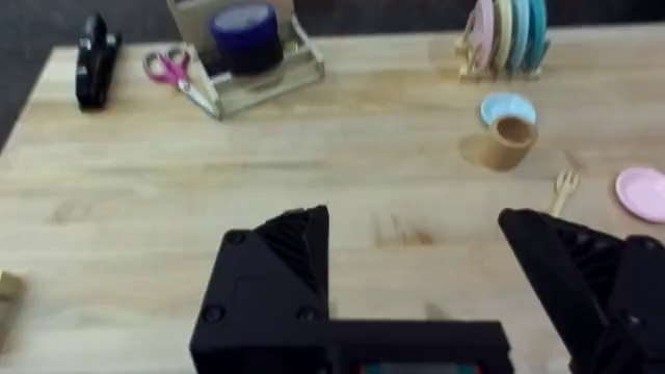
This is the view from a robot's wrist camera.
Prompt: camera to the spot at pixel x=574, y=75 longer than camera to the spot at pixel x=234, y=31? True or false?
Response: true

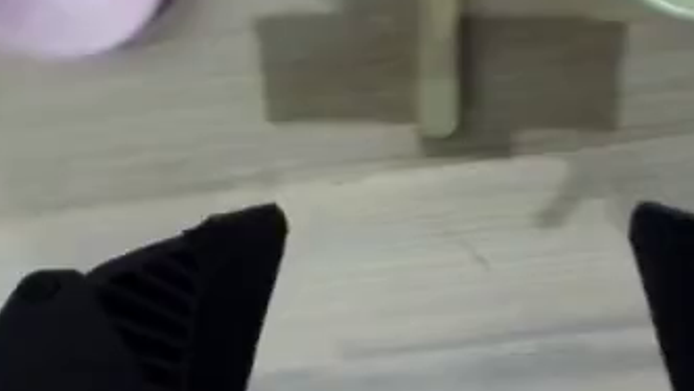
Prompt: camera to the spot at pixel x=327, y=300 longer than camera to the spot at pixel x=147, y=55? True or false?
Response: true

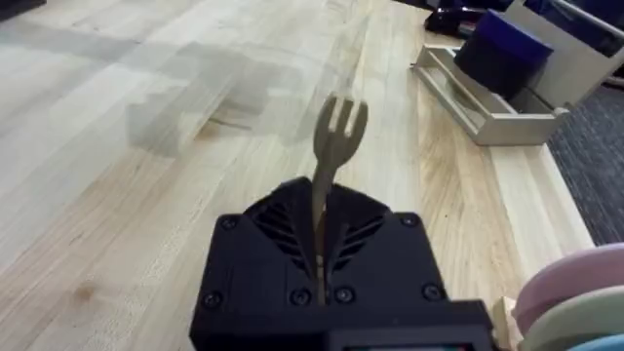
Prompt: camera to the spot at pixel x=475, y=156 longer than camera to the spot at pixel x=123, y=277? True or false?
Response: true

